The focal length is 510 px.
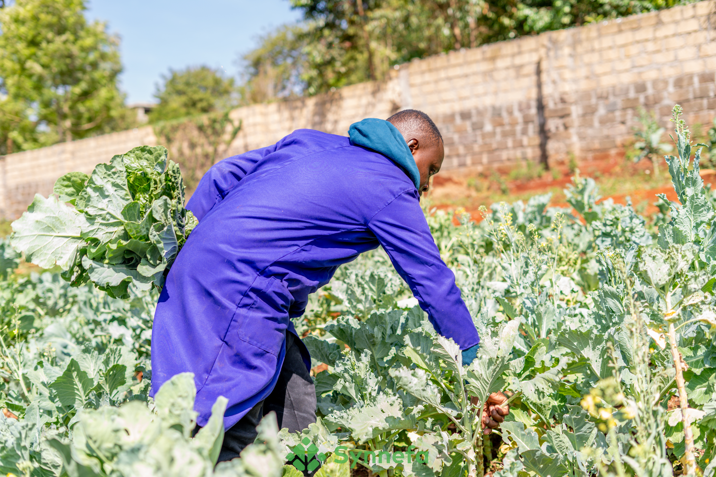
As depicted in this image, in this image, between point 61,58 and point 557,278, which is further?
point 61,58

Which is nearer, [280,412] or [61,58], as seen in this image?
[280,412]

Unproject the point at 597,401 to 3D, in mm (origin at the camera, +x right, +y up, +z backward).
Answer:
(830, -566, -1780)

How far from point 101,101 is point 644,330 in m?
25.5

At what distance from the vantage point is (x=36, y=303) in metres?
4.28

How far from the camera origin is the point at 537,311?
228 cm

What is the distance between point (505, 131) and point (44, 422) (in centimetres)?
949

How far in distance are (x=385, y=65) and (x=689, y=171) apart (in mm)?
13499

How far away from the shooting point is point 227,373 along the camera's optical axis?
1651mm

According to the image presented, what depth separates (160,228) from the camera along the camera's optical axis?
177 cm

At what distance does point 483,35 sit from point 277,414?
13.7m

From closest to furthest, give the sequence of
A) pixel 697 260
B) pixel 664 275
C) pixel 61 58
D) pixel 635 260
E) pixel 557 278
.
1. pixel 664 275
2. pixel 697 260
3. pixel 635 260
4. pixel 557 278
5. pixel 61 58

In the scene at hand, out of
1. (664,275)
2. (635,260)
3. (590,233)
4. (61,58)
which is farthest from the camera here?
(61,58)

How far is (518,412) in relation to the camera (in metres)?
2.01

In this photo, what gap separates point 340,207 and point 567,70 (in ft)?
28.7

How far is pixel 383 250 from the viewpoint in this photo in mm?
4758

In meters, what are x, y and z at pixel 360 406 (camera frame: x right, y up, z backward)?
(0.01, -0.67, -2.06)

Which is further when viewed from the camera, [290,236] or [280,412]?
[280,412]

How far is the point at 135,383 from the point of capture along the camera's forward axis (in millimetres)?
2750

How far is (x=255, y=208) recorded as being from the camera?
1746 millimetres

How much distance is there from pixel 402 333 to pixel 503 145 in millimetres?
8387

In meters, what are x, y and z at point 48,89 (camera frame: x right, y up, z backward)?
(-13.24, 6.38, -21.98)

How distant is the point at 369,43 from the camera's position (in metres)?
12.4
